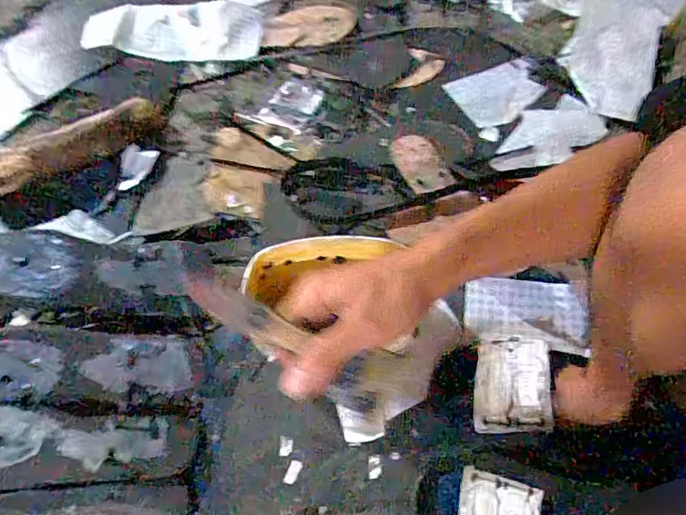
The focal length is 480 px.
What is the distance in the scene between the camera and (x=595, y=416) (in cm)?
44.9

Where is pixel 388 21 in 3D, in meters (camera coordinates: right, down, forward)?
(0.082, -0.414, 0.857)

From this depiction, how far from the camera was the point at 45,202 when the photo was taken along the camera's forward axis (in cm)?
66.5

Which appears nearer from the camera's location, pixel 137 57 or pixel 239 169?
pixel 239 169

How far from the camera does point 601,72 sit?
2.396 ft

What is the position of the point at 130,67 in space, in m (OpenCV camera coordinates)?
(-0.345, -0.309, 0.813)

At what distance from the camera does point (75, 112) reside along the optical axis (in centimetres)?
75.7

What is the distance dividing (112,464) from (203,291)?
21.1 cm

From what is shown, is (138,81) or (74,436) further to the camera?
(138,81)

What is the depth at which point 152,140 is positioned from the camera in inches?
28.43

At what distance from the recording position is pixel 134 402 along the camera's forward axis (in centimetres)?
53.9

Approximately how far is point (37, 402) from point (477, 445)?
1.601ft

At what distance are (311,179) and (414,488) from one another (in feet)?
1.42

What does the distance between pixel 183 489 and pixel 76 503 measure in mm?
97

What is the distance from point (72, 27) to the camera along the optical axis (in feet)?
2.74

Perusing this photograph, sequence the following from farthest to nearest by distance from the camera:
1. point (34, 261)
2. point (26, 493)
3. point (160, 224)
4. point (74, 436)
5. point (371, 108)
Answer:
1. point (371, 108)
2. point (160, 224)
3. point (34, 261)
4. point (74, 436)
5. point (26, 493)

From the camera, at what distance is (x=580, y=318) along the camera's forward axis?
587mm

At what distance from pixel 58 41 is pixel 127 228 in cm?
39.7

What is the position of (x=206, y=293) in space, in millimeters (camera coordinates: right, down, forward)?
(-169, 45, 601)

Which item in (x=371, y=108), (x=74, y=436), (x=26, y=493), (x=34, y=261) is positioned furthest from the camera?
(x=371, y=108)

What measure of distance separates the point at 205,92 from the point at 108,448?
54.2 cm

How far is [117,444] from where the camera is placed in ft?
1.67
